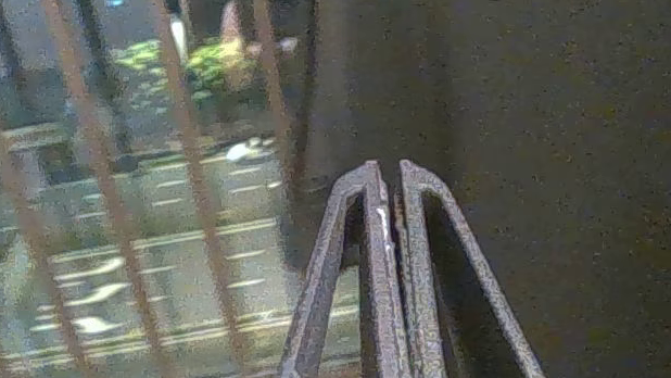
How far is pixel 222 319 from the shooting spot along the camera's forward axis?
1155 mm

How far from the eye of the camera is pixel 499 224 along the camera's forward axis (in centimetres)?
49.8

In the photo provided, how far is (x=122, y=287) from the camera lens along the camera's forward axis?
1097 millimetres

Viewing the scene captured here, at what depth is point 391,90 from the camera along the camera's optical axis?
1.639ft

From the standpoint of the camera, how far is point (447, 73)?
18.93 inches

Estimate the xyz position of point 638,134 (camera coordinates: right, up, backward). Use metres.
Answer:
(0.194, 0.035, -0.456)

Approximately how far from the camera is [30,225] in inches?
39.82

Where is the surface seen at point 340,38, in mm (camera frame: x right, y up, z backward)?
(4, 103, -494)

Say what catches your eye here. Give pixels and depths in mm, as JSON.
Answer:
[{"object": "garment", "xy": [660, 142], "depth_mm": 454}]

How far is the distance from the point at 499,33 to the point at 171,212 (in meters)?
0.70

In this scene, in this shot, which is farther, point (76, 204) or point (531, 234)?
point (76, 204)

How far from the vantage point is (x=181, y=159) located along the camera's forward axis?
3.285 ft

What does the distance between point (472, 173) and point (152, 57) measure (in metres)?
0.57

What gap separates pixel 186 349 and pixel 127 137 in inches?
15.82

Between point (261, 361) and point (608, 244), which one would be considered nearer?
point (608, 244)

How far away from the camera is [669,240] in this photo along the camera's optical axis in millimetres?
476

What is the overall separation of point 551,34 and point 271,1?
20.70 inches

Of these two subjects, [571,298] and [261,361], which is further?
[261,361]
